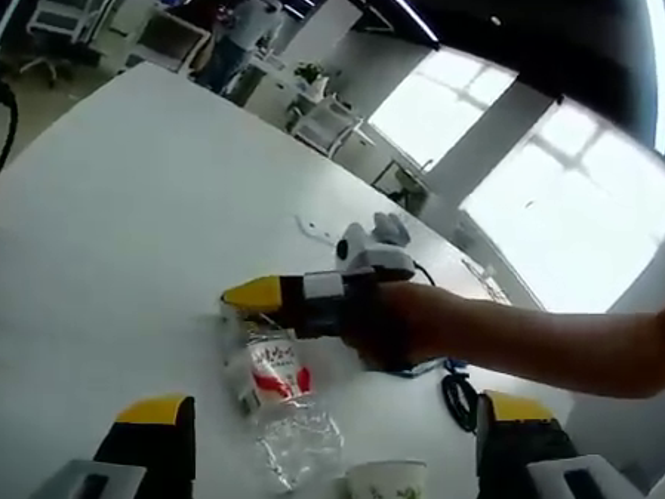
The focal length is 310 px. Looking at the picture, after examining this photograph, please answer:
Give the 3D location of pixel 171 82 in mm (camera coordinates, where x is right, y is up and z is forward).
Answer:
(-444, 465, 684)

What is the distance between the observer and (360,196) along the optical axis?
41.06 inches

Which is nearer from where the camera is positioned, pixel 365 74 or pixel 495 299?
pixel 495 299

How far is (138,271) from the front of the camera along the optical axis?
245 millimetres

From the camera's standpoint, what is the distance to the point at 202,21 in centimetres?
142.0

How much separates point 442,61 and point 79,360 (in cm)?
509.8

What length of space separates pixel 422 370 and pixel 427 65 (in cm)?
494.6

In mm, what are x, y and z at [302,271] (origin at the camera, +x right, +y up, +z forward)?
(-42, -31, 439)

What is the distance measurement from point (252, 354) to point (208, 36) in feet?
6.614

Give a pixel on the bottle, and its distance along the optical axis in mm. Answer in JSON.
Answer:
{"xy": [283, 406], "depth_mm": 192}

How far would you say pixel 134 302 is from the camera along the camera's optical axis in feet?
0.720

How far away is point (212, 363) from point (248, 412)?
0.165 feet

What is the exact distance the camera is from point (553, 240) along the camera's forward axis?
2206 mm

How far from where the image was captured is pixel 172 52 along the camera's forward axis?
1513mm

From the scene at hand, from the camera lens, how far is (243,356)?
215mm

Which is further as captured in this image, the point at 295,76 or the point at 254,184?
the point at 295,76

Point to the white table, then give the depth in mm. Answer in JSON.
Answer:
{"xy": [74, 282], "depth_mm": 186}

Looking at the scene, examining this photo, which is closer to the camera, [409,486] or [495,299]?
[409,486]

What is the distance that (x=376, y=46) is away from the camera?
16.831 feet
